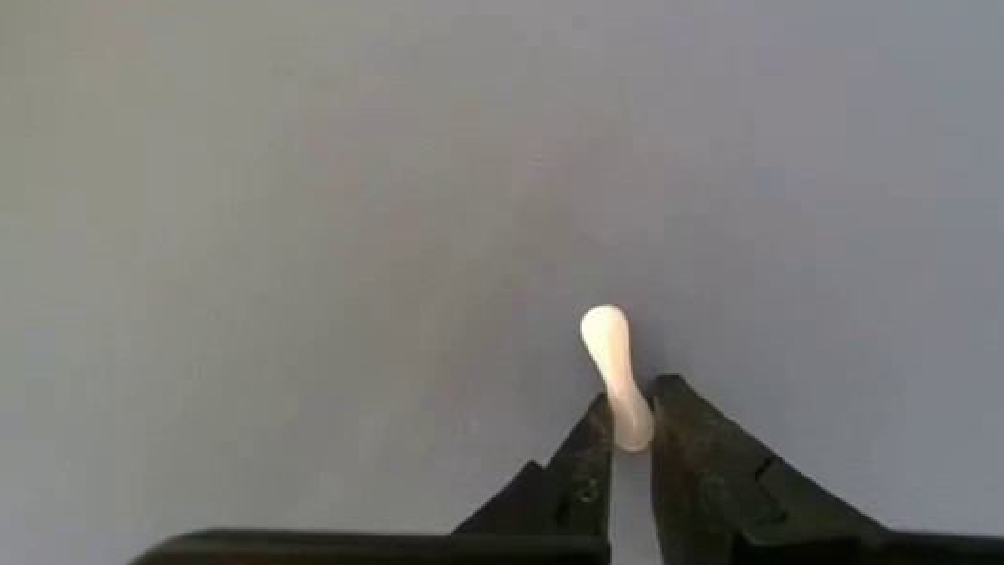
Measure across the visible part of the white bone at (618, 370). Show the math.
True size ≈ 2.3 cm
Edges: (597, 306), (644, 449)
Apparent size = √((644 - 597)² + (449 - 306)²) = 151 px
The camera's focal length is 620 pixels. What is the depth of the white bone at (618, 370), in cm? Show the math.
Depth = focal length · true size / apparent size = 620 · 2.3 / 151 = 9.4 cm
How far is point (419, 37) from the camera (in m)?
0.100
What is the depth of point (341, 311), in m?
0.100
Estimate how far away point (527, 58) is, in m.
0.100
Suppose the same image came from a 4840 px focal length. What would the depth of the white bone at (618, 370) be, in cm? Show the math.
Depth = focal length · true size / apparent size = 4840 · 2.3 / 151 = 73.7 cm
